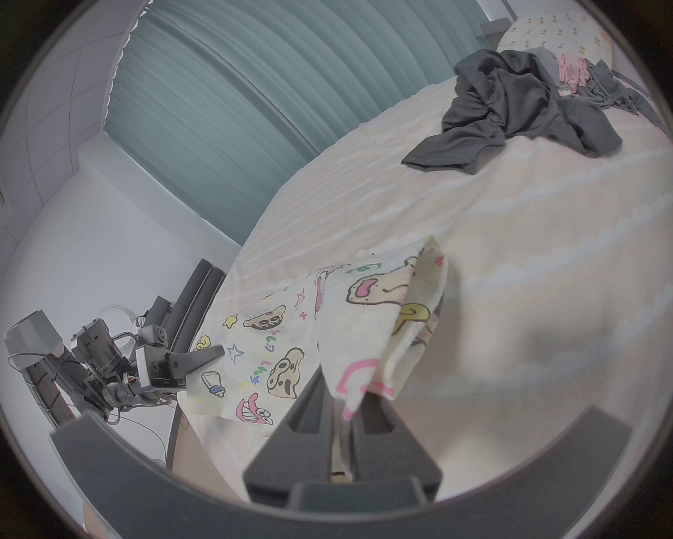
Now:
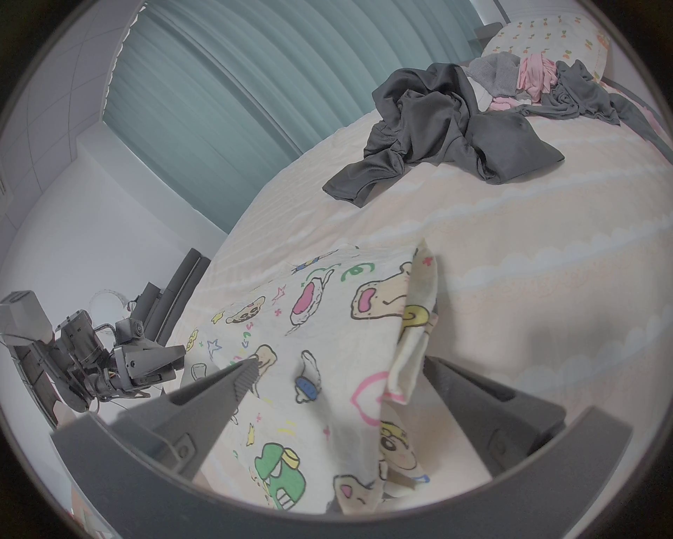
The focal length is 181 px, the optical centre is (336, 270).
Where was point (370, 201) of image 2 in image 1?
[483, 168]
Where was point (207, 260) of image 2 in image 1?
[219, 271]
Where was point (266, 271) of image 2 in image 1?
[350, 257]
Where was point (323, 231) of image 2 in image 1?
[436, 199]
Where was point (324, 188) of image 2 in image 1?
[406, 161]
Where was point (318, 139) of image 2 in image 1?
[334, 138]
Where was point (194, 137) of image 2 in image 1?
[201, 142]
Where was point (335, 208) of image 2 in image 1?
[433, 178]
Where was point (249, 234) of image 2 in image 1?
[285, 229]
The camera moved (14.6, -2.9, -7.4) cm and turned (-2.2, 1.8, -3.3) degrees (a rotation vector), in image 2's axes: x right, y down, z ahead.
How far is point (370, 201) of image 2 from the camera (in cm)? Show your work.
In image 1: (483, 168)
Lens distortion: too large to triangulate
Depth by eye ≈ 25.0 cm
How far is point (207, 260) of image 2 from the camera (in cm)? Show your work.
In image 1: (219, 271)
Lens distortion: too large to triangulate
Depth by eye ≈ 203.6 cm
